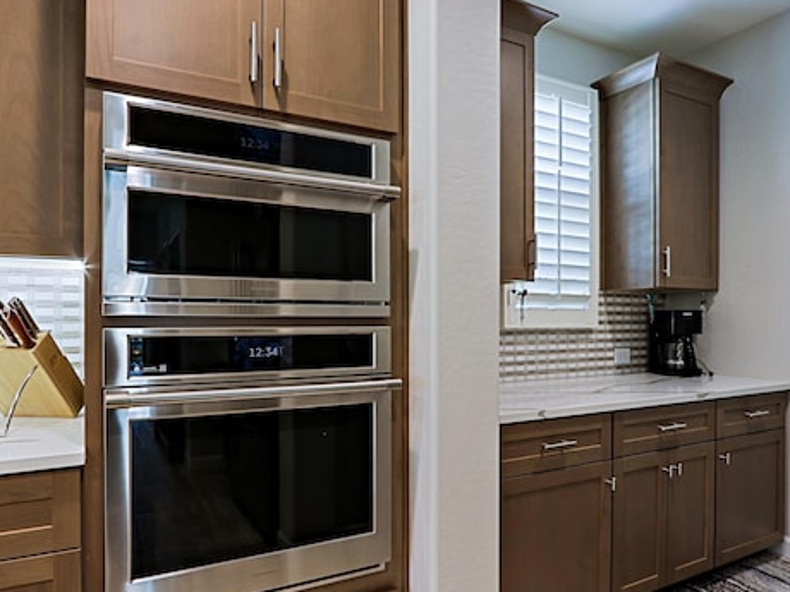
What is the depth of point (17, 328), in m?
1.564
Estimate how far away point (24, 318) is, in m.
1.597
